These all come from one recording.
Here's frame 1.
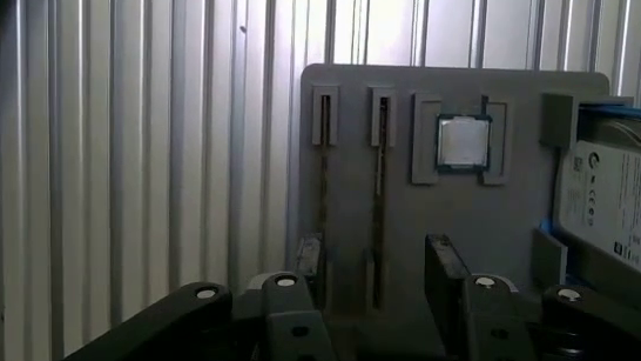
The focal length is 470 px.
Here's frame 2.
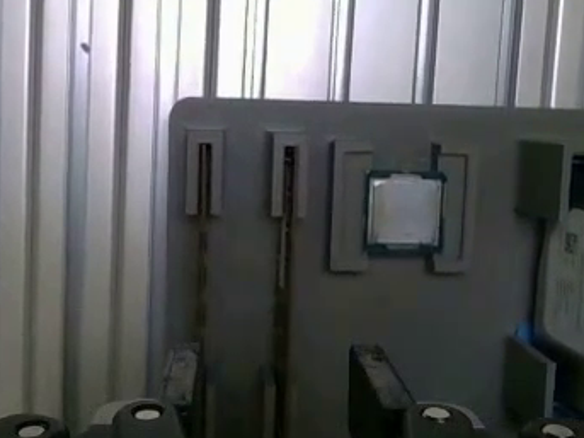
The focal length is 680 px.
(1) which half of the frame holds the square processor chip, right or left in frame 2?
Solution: right
